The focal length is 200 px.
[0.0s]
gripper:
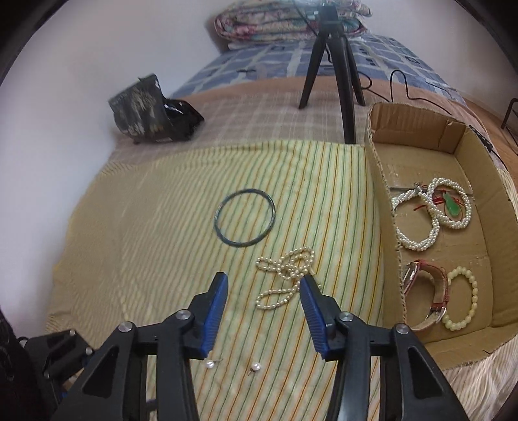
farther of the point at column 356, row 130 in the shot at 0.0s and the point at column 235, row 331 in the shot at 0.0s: point at column 356, row 130 in the shot at 0.0s
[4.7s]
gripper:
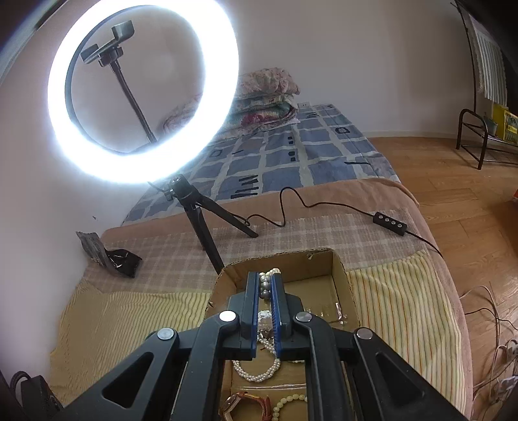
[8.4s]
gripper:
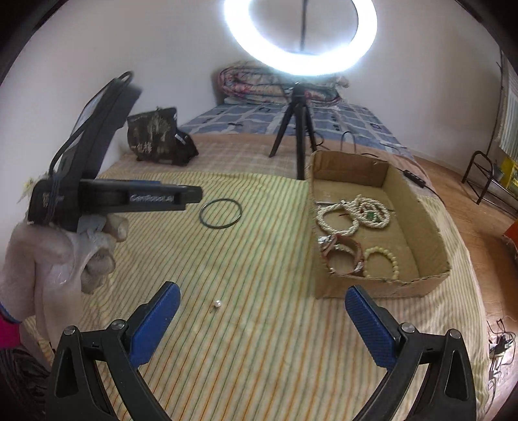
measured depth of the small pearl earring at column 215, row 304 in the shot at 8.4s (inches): 8.0
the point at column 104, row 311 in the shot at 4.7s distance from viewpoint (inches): 13.5
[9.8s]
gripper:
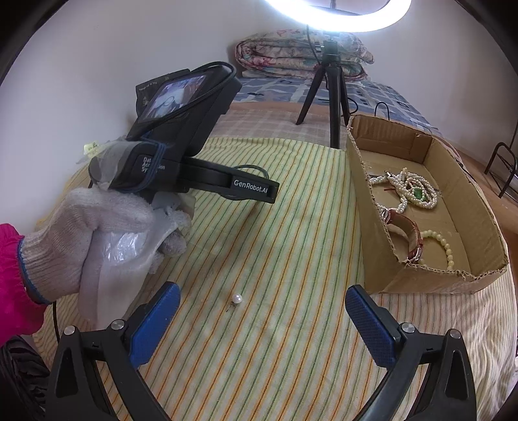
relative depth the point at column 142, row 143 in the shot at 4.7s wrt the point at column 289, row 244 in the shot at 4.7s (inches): 18.7
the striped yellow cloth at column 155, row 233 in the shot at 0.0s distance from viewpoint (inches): 9.5
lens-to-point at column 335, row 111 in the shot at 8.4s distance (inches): 36.3
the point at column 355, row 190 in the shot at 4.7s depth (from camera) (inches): 16.2
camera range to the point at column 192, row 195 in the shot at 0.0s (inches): 10.0
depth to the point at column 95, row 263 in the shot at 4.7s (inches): 19.7
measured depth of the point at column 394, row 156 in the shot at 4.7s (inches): 40.9
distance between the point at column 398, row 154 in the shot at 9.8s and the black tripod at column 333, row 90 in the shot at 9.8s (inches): 6.0
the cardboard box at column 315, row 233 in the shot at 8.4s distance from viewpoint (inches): 7.8
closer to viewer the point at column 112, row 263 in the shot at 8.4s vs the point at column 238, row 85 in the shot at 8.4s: point at column 112, row 263 in the shot at 8.4s
